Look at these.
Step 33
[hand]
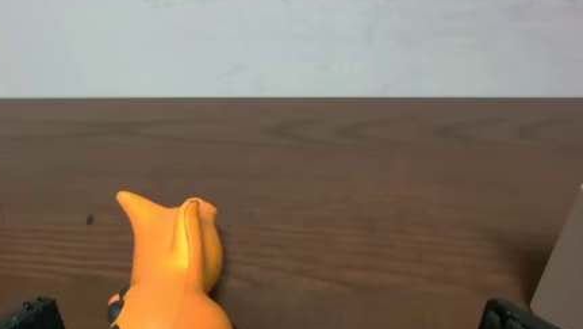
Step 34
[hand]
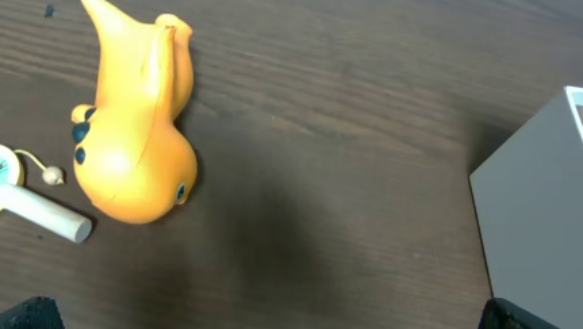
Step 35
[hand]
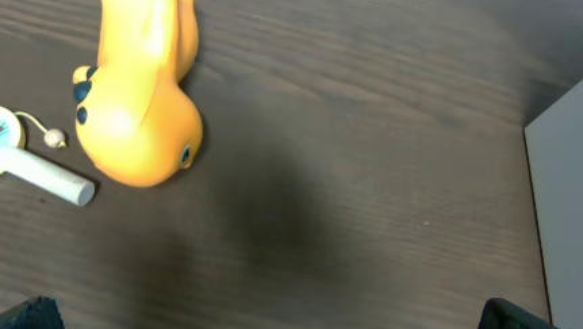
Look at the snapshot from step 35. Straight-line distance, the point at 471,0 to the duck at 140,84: 32.1cm.
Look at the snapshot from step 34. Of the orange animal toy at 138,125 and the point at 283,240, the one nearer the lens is the orange animal toy at 138,125.
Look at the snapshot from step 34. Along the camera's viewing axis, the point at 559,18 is 47.1cm out.
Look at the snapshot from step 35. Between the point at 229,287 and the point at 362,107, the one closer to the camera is the point at 229,287.
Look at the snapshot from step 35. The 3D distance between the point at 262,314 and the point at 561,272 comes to 18.0cm.
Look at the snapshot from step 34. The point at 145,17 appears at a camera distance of 35.8cm.
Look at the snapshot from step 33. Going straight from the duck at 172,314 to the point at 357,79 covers 44.1cm.
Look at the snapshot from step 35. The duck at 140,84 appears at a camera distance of 21.9cm.
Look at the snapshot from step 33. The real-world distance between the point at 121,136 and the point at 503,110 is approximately 47.8cm.
